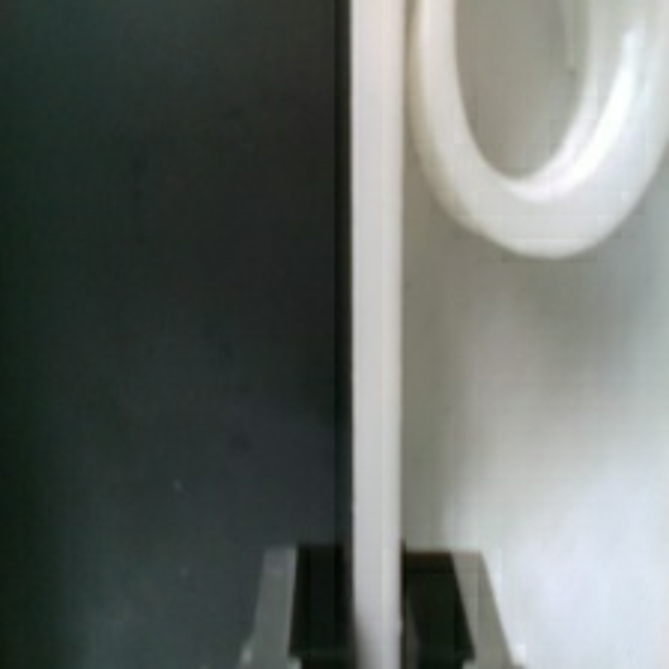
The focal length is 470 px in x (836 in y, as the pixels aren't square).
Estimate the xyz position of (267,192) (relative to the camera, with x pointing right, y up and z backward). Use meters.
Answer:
(-0.016, 0.017, -0.105)

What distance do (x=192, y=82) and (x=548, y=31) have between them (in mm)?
71

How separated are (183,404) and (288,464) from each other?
0.03 meters

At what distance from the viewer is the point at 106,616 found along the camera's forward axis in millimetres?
119

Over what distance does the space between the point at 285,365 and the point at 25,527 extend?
71mm

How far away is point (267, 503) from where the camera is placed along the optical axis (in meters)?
0.11

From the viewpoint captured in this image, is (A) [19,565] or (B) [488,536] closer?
(B) [488,536]

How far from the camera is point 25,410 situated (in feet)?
0.38

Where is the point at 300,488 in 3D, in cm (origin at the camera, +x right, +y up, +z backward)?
(-0.9, -2.1, -11.1)

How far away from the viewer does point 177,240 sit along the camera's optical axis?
0.11 meters

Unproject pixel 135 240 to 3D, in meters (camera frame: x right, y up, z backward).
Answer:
(-0.047, 0.011, -0.109)

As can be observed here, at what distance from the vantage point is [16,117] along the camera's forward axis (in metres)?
0.11

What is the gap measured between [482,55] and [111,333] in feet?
0.29

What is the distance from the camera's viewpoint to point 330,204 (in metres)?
0.10

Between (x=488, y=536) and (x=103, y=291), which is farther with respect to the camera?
(x=103, y=291)

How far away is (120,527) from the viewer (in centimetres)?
11.7

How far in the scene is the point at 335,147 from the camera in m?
0.10

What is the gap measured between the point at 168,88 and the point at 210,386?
0.04 m

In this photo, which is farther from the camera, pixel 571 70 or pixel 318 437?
pixel 318 437

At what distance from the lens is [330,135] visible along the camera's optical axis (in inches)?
4.02

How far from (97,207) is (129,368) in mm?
22
